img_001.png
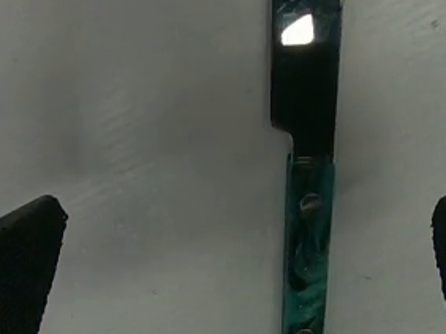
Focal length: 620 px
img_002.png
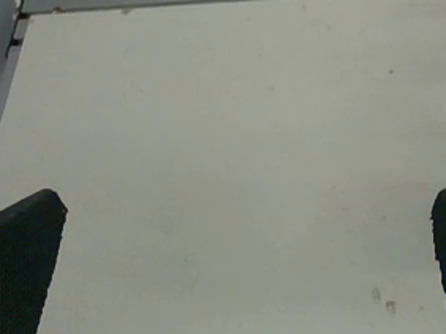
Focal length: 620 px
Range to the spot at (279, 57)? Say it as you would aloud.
eighteen inches
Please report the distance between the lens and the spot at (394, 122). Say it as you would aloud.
seventeen inches
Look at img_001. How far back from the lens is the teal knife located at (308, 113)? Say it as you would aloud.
six inches
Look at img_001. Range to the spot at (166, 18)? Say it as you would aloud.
six inches
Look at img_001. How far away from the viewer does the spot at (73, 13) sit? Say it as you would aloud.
six inches
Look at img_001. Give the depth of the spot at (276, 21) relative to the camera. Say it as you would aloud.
six inches
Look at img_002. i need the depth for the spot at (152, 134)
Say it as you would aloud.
eighteen inches
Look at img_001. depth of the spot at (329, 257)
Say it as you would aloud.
seven inches
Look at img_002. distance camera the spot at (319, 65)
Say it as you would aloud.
eighteen inches
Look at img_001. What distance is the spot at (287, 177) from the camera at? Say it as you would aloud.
seven inches
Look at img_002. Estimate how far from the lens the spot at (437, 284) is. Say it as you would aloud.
fifteen inches
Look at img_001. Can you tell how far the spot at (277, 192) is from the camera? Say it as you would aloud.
seven inches
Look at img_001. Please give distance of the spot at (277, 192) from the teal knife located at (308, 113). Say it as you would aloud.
one inch
